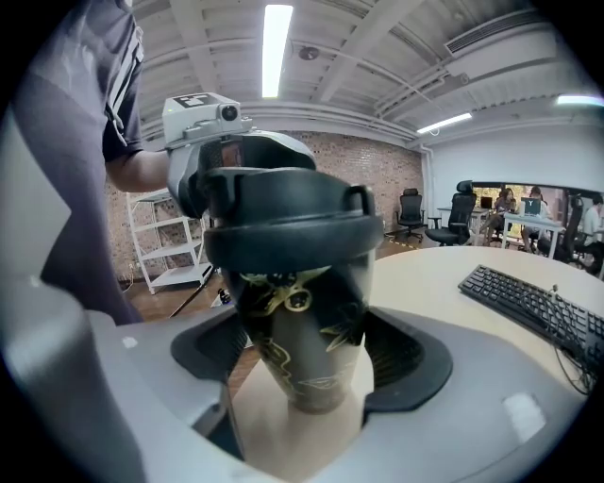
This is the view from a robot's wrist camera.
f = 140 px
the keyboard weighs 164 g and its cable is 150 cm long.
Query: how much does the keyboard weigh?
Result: 164 g
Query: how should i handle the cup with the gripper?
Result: grip it gently around the body and keep it upright in case there's liquid inside.
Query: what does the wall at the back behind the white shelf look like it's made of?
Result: it looks like it's made of brick.
Query: Compared with point (x=257, y=119), is point (x=374, y=156) closer to the camera?
Result: No.
Query: Can you see whether point (x=365, y=121) or point (x=251, y=330) is farther from the camera?
Result: point (x=365, y=121)
Query: In this picture, how far from the camera is the travel cup @ (x=302, y=331) (inches)? Digits only.
Result: 2.2
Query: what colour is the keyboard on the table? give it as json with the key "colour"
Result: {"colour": "black"}
